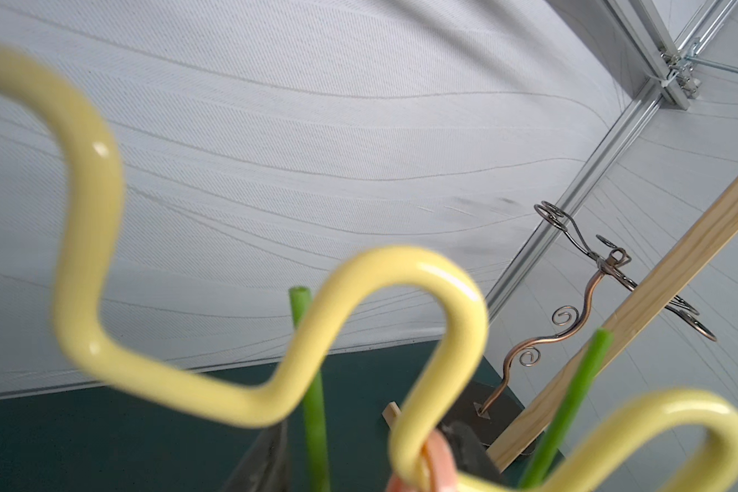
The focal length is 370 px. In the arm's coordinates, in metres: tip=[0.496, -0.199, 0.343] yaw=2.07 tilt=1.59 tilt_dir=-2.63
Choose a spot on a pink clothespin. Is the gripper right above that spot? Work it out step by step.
Pink clothespin: pixel (440, 482)
Going straight down, the gripper lands at: (370, 444)
Gap right in the image: about 0.005 m
Gap up in the image: about -0.020 m
Image right, in the arm's axes = (cos(yaw), sin(yaw)) = (cos(2.07), sin(2.07)) = (-0.479, 0.878)
Image up, in the arm's axes = (-sin(yaw), cos(yaw)) = (-0.878, -0.479)
Move = gap right * image right + gap up * image up = 0.005 * (-0.479, 0.878) + (-0.020) * (-0.878, -0.479) = (0.015, 0.014) m
New position = tip + move = (0.496, -0.199) + (0.015, 0.014) = (0.511, -0.185) m
Distance to move = sqrt(0.015^2 + 0.014^2) = 0.021 m
Lined up (within 0.02 m)? 0.021 >= 0.02, so no
